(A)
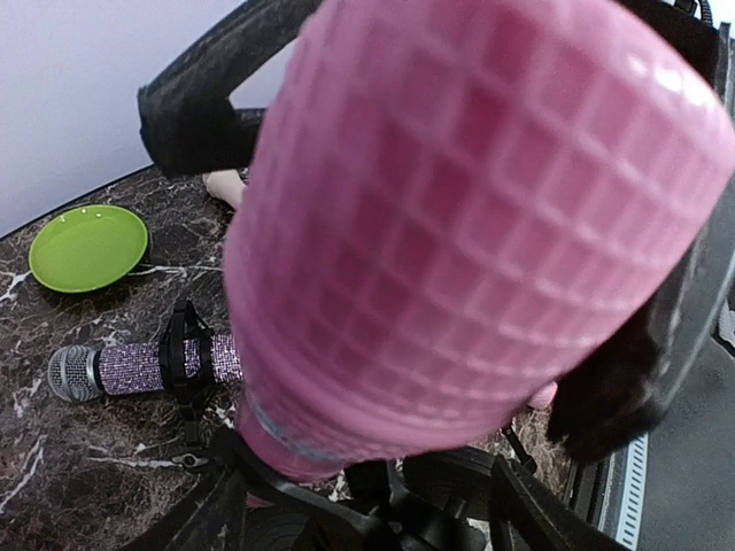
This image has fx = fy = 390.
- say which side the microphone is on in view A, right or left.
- left
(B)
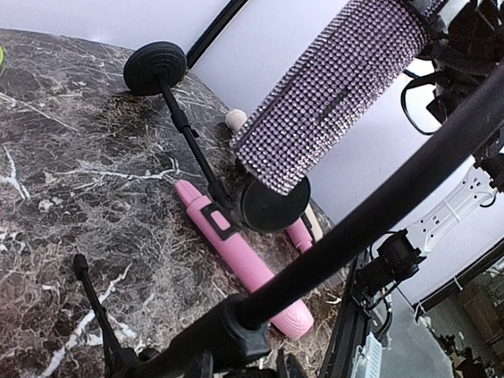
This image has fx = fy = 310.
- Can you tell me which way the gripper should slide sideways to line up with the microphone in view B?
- right
